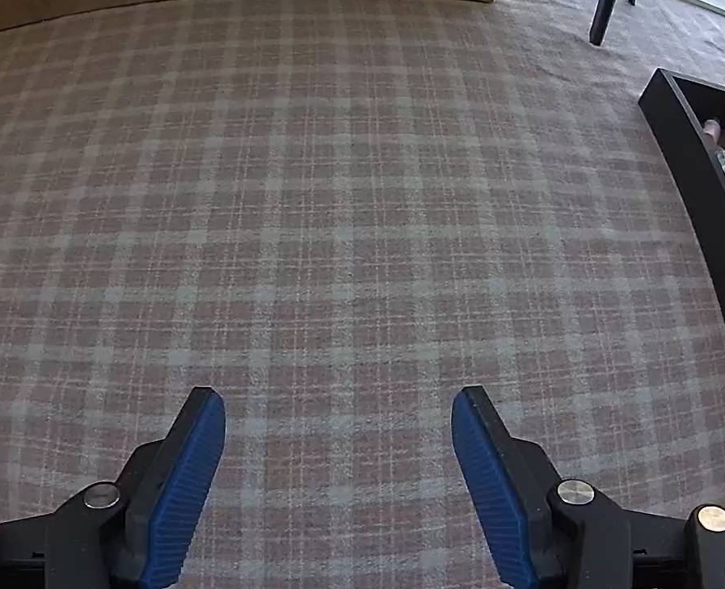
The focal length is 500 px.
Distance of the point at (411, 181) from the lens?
about 32.5 cm
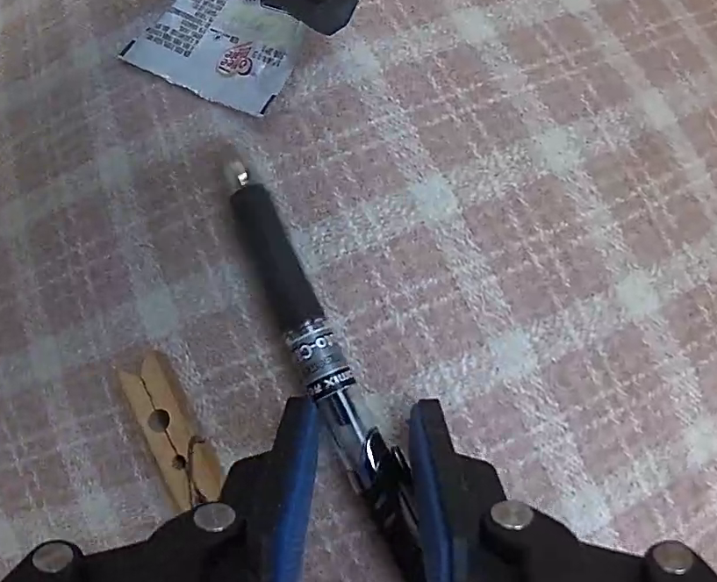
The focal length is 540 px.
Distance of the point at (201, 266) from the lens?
about 12.6 cm
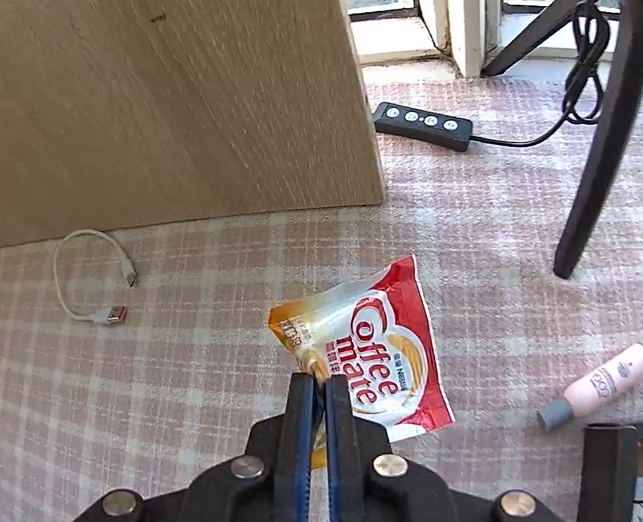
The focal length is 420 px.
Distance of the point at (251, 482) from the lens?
about 7.1 cm
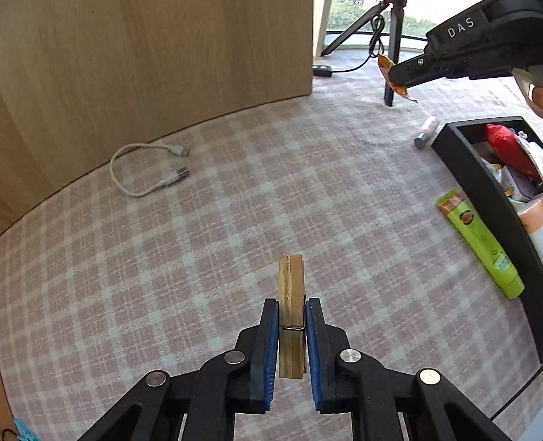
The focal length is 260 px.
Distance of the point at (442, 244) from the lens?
about 21.9 cm
